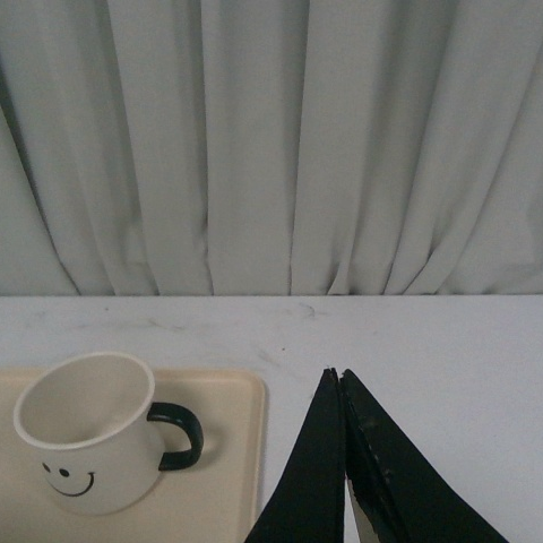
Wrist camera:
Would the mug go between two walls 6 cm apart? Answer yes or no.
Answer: no
